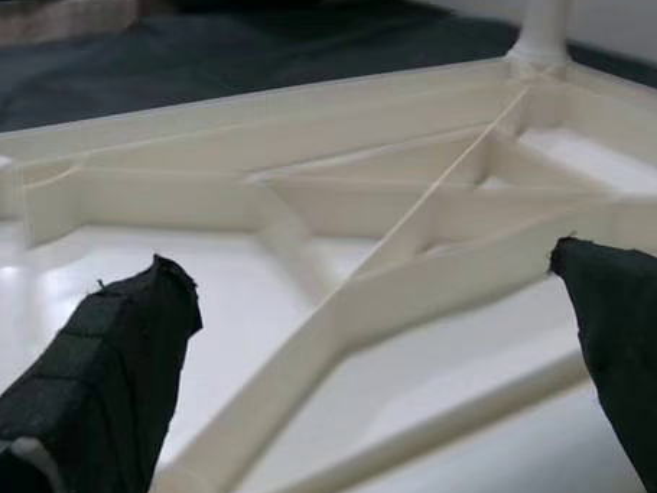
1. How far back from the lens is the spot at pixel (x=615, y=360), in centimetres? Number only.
8.6
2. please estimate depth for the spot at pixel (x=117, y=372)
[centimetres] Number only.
7.3
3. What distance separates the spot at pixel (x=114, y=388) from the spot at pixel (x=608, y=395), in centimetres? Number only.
6.9
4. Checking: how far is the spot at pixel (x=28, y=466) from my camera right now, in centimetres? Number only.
6.0
